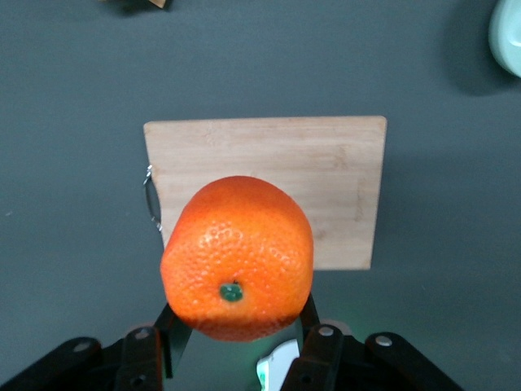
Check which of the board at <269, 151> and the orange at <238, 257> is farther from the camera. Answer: board
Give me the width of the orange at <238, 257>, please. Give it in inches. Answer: 2.4
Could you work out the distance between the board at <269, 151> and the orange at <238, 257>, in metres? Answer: 0.334
